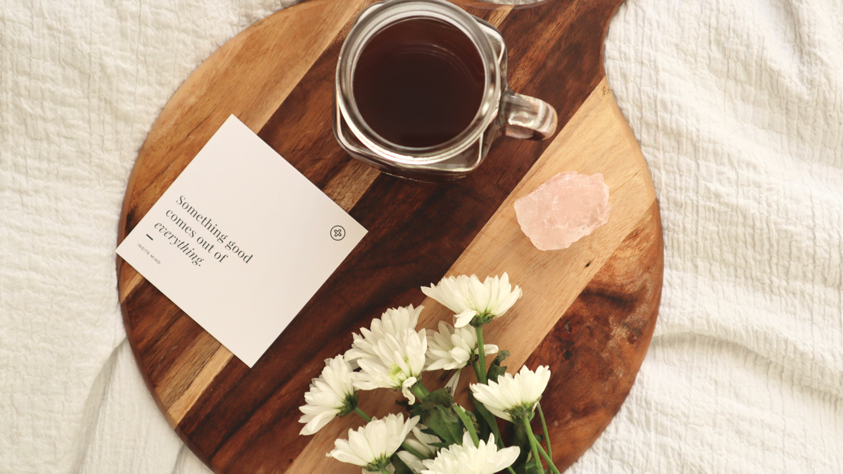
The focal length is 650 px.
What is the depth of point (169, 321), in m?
0.358
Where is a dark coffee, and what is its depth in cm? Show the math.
Pixel: (418, 81)
Edge pixels: (361, 116), (475, 50)
Apparent size = sqrt((475 - 361)**2 + (116 - 50)**2) = 132 px
Actual size ~ 6.3 cm
Depth = focal length * actual size / apparent size = 650 * 6.3 / 132 = 31.0 cm
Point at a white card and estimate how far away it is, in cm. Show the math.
Pixel: (240, 240)
Edge pixels: (207, 330), (276, 153)
Apparent size = sqrt((276 - 207)**2 + (330 - 153)**2) = 190 px
Actual size ~ 10.6 cm
Depth = focal length * actual size / apparent size = 650 * 10.6 / 190 = 36.3 cm
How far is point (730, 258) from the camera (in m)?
0.396
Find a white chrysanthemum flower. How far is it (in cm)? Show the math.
Pixel: (475, 296)
Edge pixels: (421, 290), (520, 297)
Apparent size = sqrt((520 - 421)**2 + (297 - 290)**2) = 99 px
Actual size ~ 4.8 cm
Depth = focal length * actual size / apparent size = 650 * 4.8 / 99 = 31.5 cm
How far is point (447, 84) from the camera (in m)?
0.310
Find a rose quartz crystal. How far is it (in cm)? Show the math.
Pixel: (563, 210)
Edge pixels: (521, 230), (608, 188)
Apparent size = sqrt((608 - 521)**2 + (230 - 188)**2) = 97 px
Actual size ~ 5.1 cm
Depth = focal length * actual size / apparent size = 650 * 5.1 / 97 = 34.2 cm
